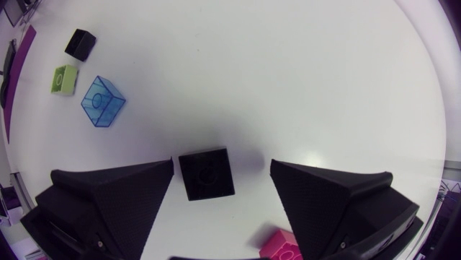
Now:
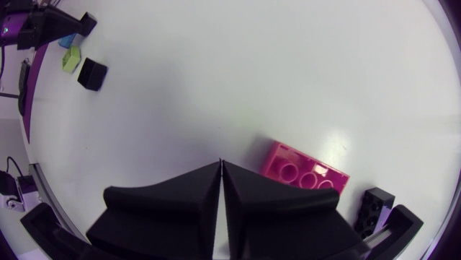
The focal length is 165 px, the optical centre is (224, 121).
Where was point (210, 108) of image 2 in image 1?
[227, 201]
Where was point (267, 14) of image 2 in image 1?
[300, 100]
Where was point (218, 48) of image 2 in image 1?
[243, 138]
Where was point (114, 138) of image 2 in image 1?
hidden
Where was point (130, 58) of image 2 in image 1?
[130, 116]
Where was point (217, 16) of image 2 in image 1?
[245, 90]
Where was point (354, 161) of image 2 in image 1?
hidden
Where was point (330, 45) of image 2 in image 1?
[347, 141]
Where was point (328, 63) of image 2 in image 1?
[340, 161]
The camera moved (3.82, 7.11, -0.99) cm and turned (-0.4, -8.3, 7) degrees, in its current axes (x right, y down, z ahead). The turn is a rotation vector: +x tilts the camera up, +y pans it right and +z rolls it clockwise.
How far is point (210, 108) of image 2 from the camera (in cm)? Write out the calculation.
In image 1: (227, 201)
Lens distortion: too large to triangulate
Estimated depth ≈ 12.9 cm
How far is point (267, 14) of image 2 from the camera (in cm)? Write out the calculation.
In image 1: (300, 100)
Lens distortion: too large to triangulate
Estimated depth ≈ 12.4 cm
